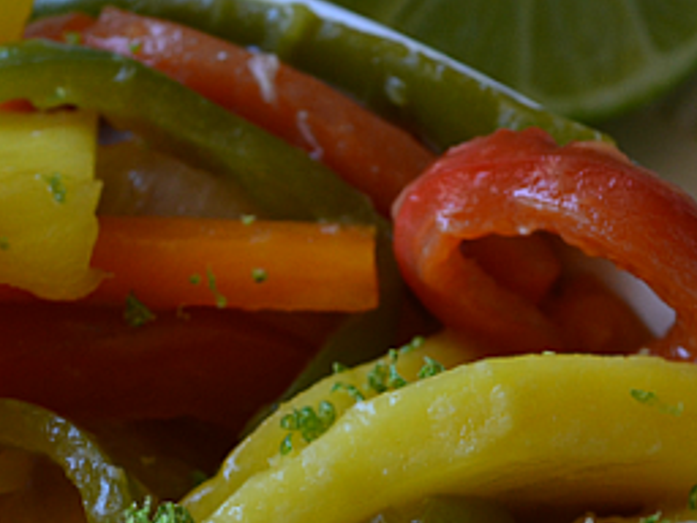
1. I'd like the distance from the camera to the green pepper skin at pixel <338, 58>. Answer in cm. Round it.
19 cm
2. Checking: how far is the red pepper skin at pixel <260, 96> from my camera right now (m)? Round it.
0.18 m
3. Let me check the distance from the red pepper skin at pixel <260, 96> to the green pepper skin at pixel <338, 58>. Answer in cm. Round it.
1 cm
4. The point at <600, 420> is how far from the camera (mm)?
155 mm
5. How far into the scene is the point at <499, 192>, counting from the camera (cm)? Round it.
16 cm
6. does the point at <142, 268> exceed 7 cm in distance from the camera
Yes
